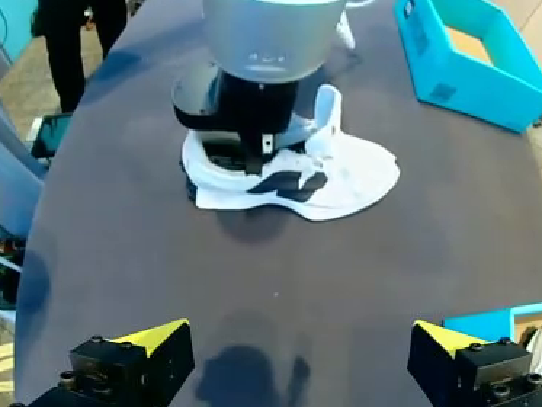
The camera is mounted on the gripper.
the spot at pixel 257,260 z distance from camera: 15 in.
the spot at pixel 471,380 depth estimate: 2 in.
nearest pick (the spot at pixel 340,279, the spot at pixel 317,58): The spot at pixel 317,58.
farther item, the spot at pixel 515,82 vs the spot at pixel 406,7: The spot at pixel 406,7.
